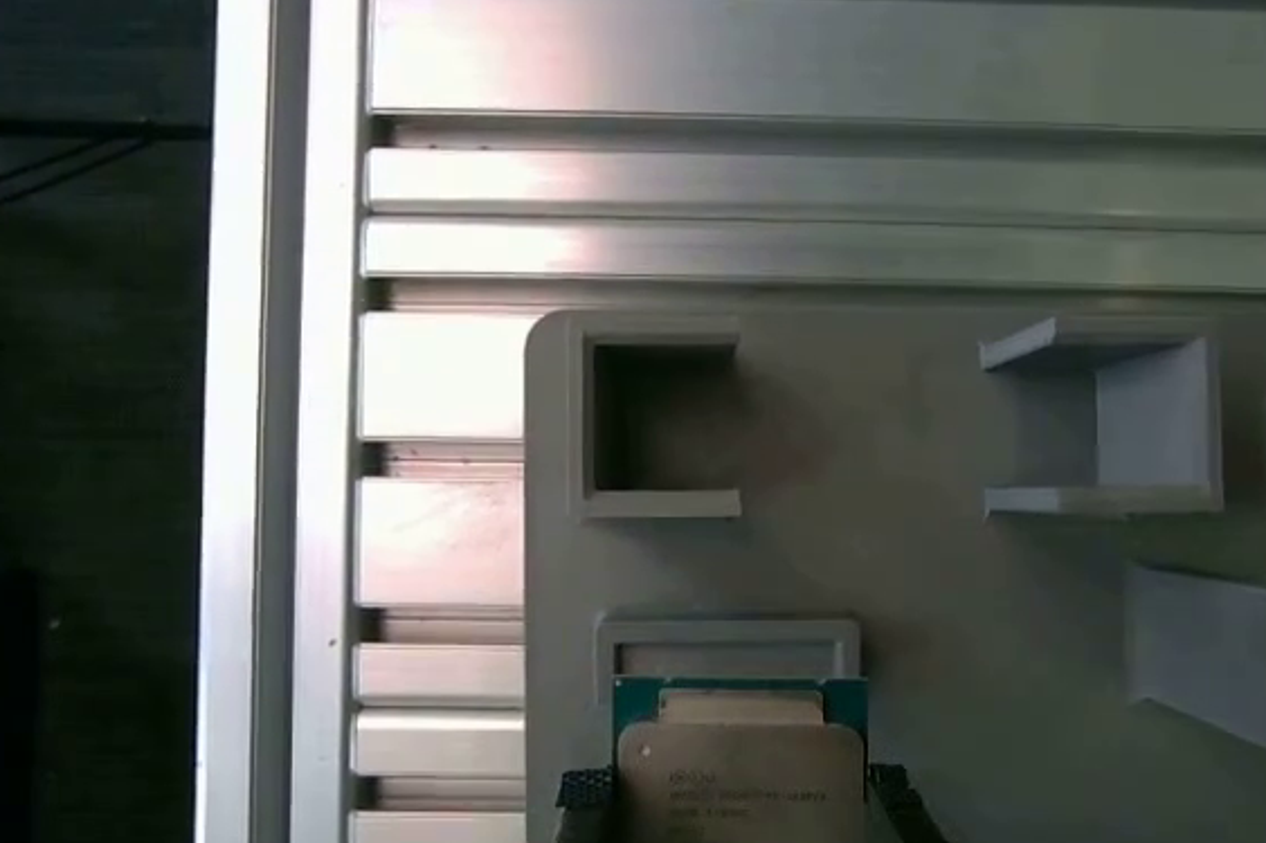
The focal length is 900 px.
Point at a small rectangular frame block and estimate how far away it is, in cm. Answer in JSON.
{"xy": [1125, 387], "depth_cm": 19.8}
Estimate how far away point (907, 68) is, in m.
0.219
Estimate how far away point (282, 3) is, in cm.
21.7
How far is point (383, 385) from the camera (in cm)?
21.5
